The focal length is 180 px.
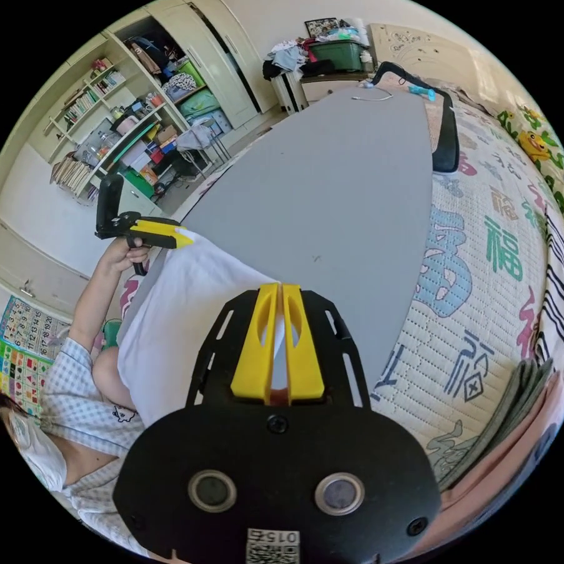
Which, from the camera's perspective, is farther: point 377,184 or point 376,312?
point 377,184

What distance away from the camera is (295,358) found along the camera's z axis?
0.07 meters

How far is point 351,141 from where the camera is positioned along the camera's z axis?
299 mm

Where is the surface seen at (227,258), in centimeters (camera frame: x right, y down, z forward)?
(-8.2, -3.5, 25.3)

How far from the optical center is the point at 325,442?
37mm

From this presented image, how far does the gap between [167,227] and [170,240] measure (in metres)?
0.03

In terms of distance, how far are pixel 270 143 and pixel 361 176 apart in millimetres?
296

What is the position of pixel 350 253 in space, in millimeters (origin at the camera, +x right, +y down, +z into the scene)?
(85, -36, 208)

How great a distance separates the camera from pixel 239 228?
0.937 ft

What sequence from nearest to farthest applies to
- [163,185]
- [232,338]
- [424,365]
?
1. [232,338]
2. [424,365]
3. [163,185]

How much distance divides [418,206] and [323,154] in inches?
8.30

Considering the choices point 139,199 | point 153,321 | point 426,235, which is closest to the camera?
point 426,235

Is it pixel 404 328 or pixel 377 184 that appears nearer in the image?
pixel 404 328

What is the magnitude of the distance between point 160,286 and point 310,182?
323mm

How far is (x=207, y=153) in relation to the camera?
5.185 ft

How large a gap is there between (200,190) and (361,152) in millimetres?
419

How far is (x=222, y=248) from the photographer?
0.28 meters

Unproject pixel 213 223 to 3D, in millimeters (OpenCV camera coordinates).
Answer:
(-131, -113, 316)

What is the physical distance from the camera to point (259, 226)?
272 millimetres

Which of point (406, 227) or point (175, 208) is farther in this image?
point (175, 208)

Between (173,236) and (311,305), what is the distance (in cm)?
27.1

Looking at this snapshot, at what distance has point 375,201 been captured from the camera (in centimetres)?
22.4

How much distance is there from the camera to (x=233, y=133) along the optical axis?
1.66 meters
